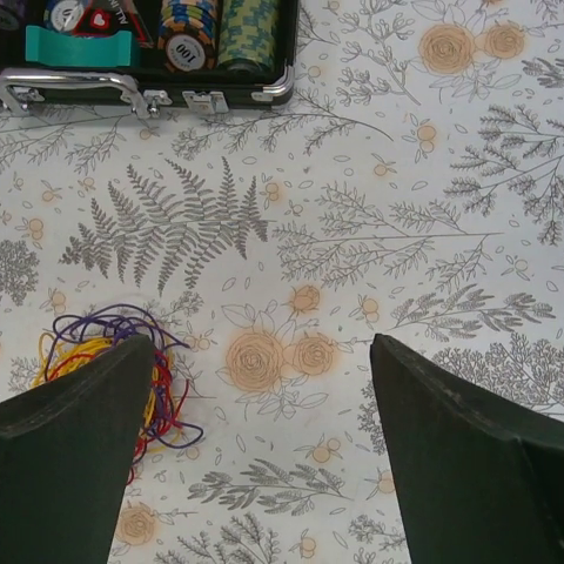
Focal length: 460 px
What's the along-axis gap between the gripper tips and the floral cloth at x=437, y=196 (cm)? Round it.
approximately 18 cm
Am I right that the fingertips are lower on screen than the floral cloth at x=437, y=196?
yes
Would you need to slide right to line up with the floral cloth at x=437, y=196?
yes
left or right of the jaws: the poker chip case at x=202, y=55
left
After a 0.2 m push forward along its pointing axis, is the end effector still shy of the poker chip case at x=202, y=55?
yes
